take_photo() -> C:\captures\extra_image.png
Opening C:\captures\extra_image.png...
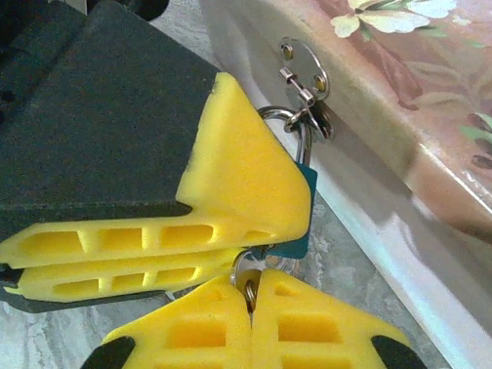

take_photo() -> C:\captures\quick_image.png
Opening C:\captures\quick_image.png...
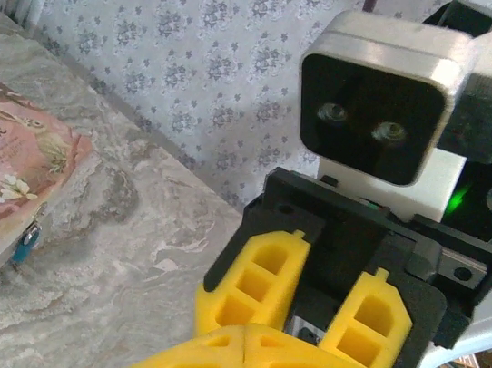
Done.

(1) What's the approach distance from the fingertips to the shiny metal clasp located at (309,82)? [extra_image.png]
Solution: approximately 1.4 inches
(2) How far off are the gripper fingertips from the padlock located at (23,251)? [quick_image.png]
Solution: approximately 12.7 inches
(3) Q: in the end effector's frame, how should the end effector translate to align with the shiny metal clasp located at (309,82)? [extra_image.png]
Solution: right 0.6 inches / up 1.7 inches
